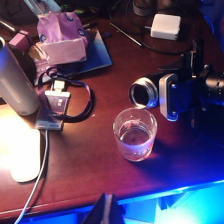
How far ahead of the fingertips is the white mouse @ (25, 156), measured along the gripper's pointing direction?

275 mm

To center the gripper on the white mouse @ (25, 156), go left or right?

Left

